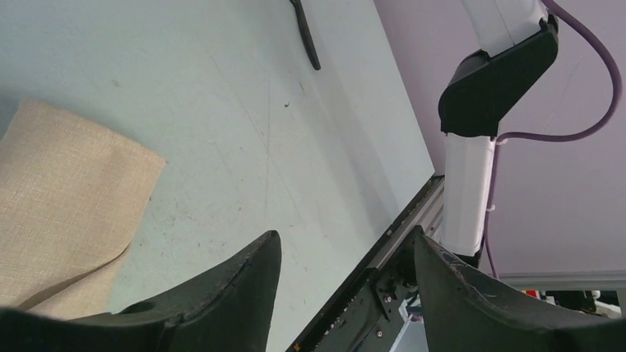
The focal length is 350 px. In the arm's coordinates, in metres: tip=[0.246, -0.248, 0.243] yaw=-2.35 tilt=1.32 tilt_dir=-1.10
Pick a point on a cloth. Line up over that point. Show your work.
Cloth: pixel (78, 173)
Where the gripper would land: (129, 271)
Offset right in the image ≈ -0.055 m
Offset up in the image ≈ 0.064 m
Image right, in the arm's axes = (cos(yaw), sin(yaw)) = (cos(-2.35), sin(-2.35)) = (-0.703, -0.711)
Image up, in the arm's axes = (-sin(yaw), cos(yaw)) = (0.711, -0.703)
Move = offset right × image right + offset up × image up = -0.055 × (-0.703, -0.711) + 0.064 × (0.711, -0.703) = (0.084, -0.006) m
Goal = tip + move = (0.246, -0.248) + (0.084, -0.006) = (0.330, -0.254) m
Distance to move = √(0.084² + (-0.006)²) = 0.084 m
Lined up to begin with (within 0.02 m)? 0.084 ≥ 0.02, so no
